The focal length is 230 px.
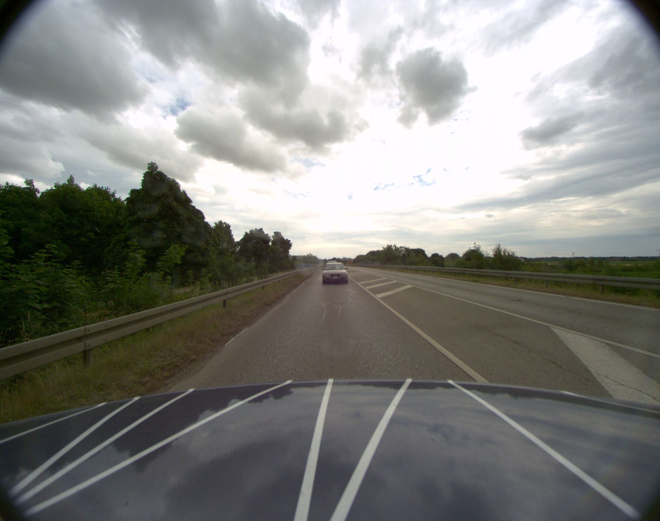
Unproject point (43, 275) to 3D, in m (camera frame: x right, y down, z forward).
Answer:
(-5.43, 0.24, 4.38)

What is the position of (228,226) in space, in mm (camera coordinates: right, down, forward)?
(-14417, -5107, 32434)

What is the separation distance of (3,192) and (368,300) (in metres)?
24.4

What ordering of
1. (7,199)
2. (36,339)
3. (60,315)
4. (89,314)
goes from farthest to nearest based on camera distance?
1. (7,199)
2. (89,314)
3. (60,315)
4. (36,339)

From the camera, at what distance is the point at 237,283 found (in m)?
12.4

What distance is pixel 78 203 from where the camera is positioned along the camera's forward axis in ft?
52.6

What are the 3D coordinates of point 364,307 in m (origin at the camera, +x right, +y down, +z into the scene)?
(1.18, 1.56, 8.21)

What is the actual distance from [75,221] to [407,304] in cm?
2147

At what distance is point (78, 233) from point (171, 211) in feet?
28.6

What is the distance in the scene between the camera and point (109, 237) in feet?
58.2

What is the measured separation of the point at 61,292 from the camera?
4.50 meters

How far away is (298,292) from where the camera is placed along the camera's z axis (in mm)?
12756

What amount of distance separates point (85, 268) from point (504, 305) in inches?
1039

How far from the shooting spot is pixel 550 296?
905 cm

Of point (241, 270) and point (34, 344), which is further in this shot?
point (241, 270)

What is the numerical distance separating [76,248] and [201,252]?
997 cm

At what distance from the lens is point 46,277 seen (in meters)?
4.37

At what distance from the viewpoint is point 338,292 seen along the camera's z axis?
12.0m

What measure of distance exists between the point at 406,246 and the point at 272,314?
46.8 m

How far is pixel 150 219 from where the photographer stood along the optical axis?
12275 millimetres

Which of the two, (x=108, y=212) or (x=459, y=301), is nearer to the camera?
(x=459, y=301)

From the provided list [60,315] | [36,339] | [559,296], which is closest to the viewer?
[36,339]

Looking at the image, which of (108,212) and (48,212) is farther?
(108,212)
